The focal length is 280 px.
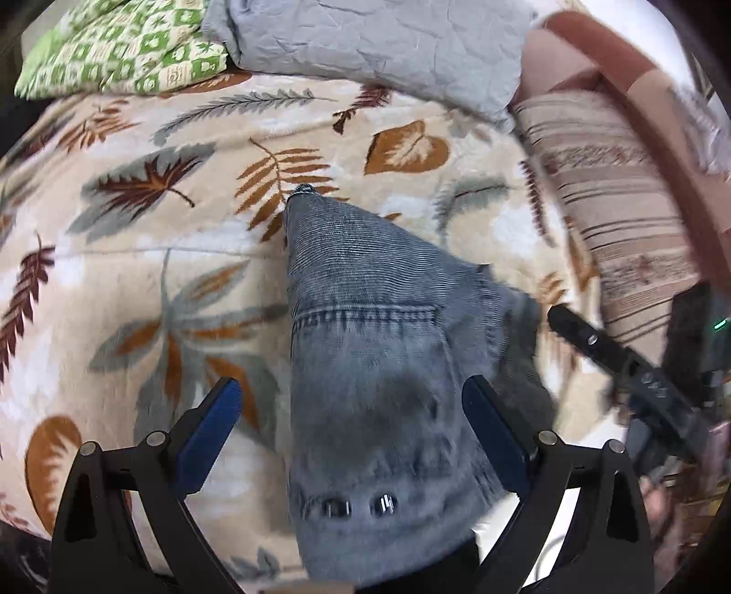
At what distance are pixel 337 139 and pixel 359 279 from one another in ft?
0.790

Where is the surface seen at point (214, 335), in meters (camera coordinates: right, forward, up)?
(-0.097, 0.181, -0.025)

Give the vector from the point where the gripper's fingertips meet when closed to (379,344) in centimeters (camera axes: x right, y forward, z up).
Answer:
(1.4, 1.1, 1.2)

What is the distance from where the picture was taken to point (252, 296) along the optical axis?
0.202 m

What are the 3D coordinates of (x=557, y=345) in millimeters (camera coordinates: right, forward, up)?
(255, 278, -57)

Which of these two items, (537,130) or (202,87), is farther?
(537,130)

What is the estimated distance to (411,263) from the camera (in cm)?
16.8

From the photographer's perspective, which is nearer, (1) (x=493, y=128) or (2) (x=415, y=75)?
(2) (x=415, y=75)

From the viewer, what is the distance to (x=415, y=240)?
0.182 m

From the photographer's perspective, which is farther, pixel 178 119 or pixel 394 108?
pixel 394 108

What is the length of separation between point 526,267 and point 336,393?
0.311 meters

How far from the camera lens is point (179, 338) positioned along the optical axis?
17.1cm

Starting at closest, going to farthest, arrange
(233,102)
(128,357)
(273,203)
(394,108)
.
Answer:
(128,357), (273,203), (233,102), (394,108)

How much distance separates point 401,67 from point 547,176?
352mm

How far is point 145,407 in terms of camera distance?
0.143 metres

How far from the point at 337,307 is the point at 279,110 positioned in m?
0.310

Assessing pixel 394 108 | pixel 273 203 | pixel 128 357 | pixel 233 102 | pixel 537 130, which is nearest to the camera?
pixel 128 357

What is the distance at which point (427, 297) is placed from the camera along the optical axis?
16.3 centimetres

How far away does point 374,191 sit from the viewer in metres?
0.285

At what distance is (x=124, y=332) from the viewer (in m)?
0.157

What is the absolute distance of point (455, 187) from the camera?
0.334 metres

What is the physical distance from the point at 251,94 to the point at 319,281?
34.7 centimetres

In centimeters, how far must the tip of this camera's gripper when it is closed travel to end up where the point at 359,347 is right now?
1.4

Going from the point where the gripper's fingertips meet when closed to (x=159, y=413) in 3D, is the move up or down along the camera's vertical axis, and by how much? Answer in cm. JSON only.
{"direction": "down", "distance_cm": 4.2}

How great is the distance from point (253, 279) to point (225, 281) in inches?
0.86

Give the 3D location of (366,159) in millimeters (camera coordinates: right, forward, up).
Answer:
(17, 303, 165)

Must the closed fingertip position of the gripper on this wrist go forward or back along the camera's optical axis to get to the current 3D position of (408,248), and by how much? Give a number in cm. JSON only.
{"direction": "forward", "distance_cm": 4.3}
